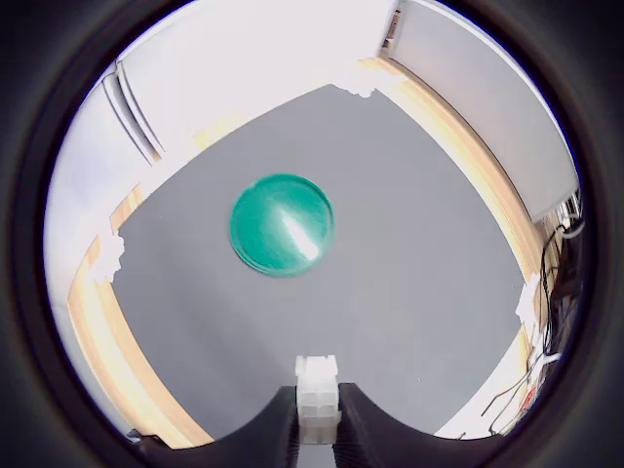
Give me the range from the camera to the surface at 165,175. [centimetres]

23.9cm

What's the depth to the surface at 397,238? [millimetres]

234mm

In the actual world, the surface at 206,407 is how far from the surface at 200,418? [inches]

0.9in

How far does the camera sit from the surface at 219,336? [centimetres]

20.3cm

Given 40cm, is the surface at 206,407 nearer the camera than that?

Yes

